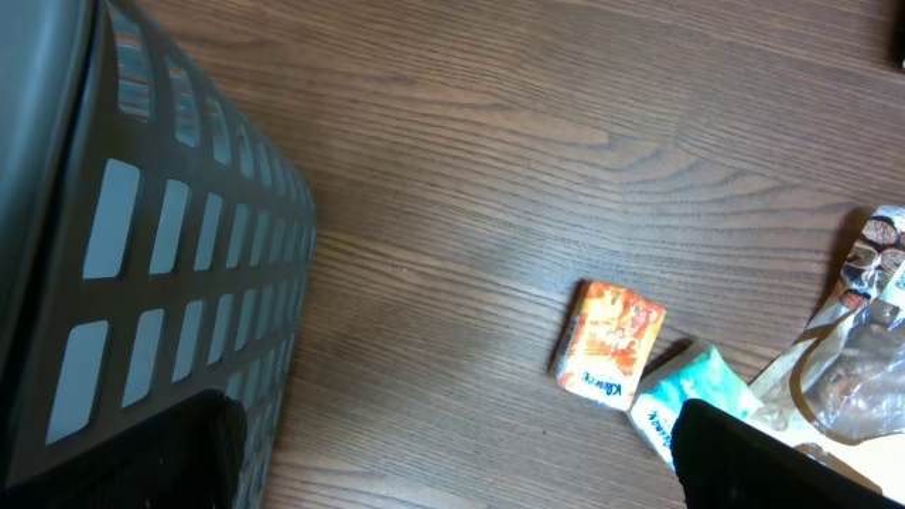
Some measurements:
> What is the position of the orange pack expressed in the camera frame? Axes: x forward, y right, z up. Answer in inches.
(12.0, 4.0, -2.2)
